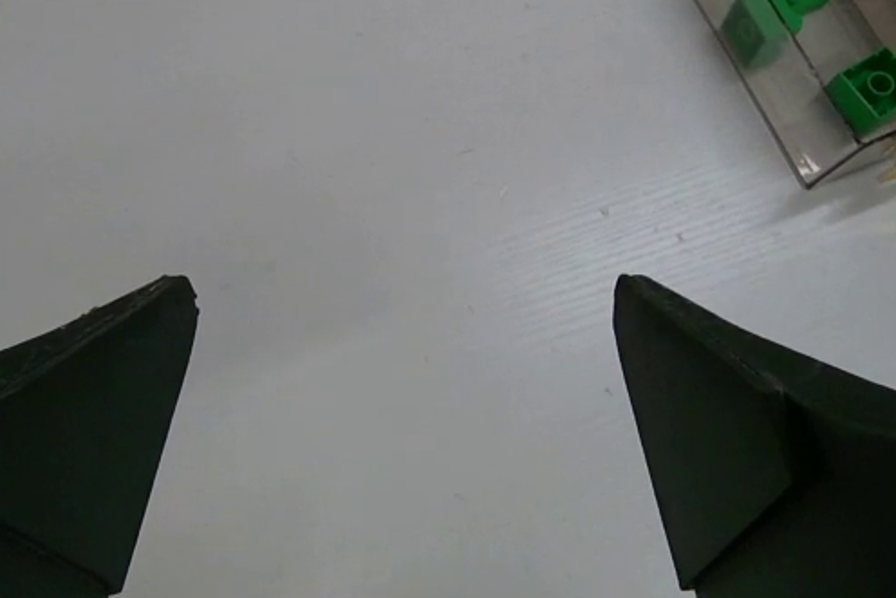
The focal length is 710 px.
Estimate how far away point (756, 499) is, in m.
0.086
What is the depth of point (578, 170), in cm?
38.5
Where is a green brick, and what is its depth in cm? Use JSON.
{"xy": [877, 87], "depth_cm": 36.1}
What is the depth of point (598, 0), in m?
0.412
